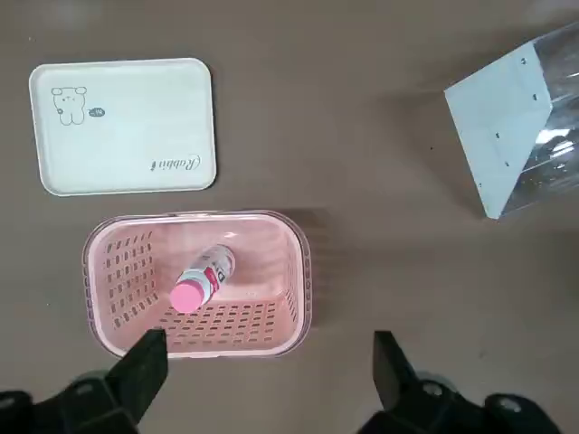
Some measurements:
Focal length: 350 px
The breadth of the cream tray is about 22.3cm.
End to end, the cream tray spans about 31.5cm.
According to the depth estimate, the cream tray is 60.3cm from the camera.
